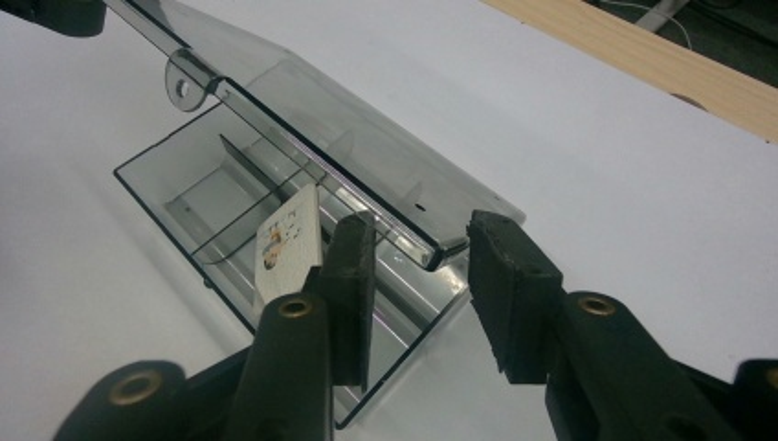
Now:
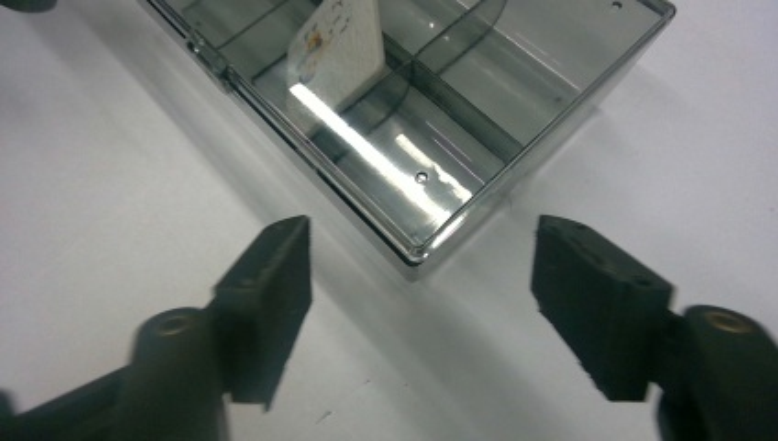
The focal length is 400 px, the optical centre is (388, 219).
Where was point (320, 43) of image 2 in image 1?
[279, 239]
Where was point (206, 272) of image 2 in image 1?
hidden
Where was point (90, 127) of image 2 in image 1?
[96, 298]
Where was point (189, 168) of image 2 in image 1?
[176, 331]
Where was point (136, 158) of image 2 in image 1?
[133, 324]
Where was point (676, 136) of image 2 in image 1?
hidden
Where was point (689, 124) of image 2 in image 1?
hidden
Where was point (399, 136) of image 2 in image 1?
hidden
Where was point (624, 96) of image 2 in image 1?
hidden
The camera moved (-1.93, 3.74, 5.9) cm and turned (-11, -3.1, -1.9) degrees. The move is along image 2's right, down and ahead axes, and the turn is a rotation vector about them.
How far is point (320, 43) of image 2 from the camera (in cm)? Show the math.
In image 1: (279, 239)
Lens distortion: small
Without the rotation = (279, 239) rotated by (11, 3.1, 1.9) degrees = (302, 159)
Parallax in y = 159 - 43 = 116 px
Pixels from centre = 159 - 219 = -60 px
Depth = (focal length * move down - pixels from centre * move ahead) / parallax = (400 * 3.74 - (-60) * 5.9) / 116 = (1496 - (-354)) / 116 = 1850 / 116 = 15.9 cm
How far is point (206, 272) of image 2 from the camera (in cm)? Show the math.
In image 1: hidden, so can't triangulate
Depth by eye ~ 15.9 cm
